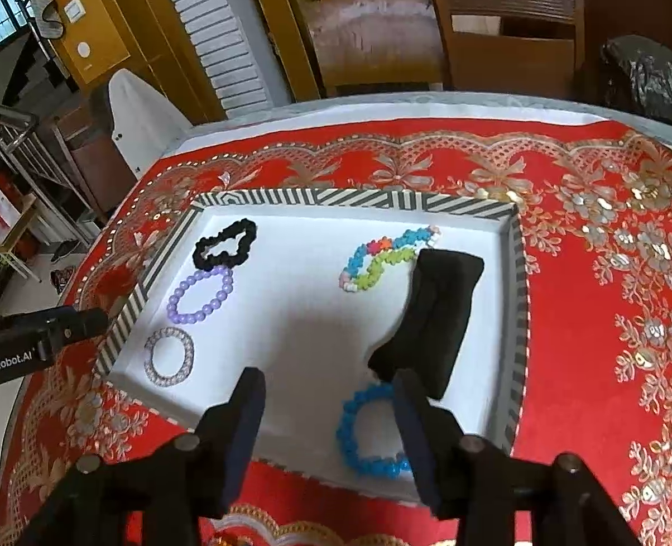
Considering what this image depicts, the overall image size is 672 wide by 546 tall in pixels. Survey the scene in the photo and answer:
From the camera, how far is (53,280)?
176.3cm

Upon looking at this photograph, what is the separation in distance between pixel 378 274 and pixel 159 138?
0.842 metres

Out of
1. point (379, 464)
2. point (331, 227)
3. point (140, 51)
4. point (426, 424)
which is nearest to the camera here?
point (426, 424)

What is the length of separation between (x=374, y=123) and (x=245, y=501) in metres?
0.451

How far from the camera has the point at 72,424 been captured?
0.253 meters

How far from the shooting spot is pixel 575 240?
0.255 meters

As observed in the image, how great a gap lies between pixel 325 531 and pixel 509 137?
0.440 m

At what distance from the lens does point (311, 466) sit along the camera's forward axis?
198 millimetres

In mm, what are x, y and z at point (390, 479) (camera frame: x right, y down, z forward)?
(34, 125, 180)

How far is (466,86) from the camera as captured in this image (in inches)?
27.42

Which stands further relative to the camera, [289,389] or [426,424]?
[289,389]

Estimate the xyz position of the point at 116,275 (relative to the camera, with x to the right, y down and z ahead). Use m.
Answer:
(-0.280, 0.000, 0.374)

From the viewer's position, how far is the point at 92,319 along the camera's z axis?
0.179 metres

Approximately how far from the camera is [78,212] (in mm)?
1884

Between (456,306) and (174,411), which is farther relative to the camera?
(174,411)

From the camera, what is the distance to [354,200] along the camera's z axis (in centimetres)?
30.3

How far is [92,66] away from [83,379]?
117.3 centimetres

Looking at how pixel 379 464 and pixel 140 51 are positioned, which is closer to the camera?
pixel 379 464

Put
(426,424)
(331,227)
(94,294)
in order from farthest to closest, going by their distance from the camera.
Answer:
(94,294)
(331,227)
(426,424)

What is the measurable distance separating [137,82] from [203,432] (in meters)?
0.990

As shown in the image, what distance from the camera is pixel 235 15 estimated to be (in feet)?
2.574

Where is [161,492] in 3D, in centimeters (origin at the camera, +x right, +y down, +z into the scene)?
(-3.8, 4.8, 5.7)

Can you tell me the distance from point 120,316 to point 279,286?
0.157 m
